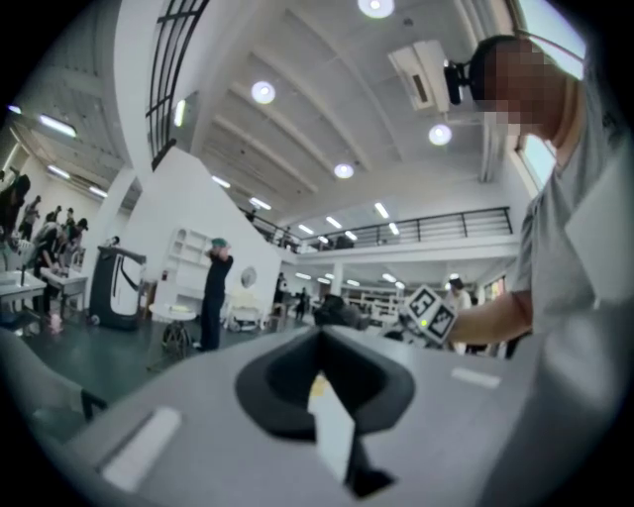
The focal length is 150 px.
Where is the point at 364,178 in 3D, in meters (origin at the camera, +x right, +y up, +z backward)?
(1.869, 3.033, -5.560)

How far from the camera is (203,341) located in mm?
1567

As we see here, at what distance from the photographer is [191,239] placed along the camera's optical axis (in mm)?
2576

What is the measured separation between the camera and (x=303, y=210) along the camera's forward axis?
301.84 inches

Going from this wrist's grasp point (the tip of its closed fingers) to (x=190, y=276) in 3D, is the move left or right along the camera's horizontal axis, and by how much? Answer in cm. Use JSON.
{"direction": "left", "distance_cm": 264.1}

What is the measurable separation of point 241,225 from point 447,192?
5.90 metres

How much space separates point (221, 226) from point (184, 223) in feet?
2.71

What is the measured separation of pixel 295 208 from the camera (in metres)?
8.18

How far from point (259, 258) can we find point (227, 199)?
5.749 ft

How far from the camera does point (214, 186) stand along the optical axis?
9.911 feet

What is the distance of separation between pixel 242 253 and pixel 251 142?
14.580ft

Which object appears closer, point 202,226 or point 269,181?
point 202,226

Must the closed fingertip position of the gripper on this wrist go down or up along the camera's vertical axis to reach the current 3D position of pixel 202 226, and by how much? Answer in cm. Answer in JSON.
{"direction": "up", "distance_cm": 64.5}

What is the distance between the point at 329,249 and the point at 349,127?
4697 millimetres

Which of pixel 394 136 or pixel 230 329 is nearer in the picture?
pixel 230 329

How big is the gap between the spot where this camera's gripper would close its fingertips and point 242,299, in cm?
358.9

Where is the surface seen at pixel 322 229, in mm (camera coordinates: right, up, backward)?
(288, 1571, -9687)

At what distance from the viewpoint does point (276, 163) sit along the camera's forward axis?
18.661ft

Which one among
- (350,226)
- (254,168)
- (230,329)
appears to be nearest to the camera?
(230,329)

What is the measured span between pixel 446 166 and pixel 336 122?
3.78 m

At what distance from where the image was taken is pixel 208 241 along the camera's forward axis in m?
2.85

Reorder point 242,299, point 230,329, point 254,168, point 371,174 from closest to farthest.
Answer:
point 230,329 → point 242,299 → point 371,174 → point 254,168

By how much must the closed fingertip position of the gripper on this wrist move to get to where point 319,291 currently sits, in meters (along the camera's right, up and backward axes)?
(0.078, -2.311, -8.834)

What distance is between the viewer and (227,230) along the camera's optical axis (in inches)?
127.52

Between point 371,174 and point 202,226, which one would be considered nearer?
point 202,226

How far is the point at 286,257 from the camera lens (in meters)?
6.42

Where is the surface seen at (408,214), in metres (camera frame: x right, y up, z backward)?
(2.811, 1.206, -4.145)
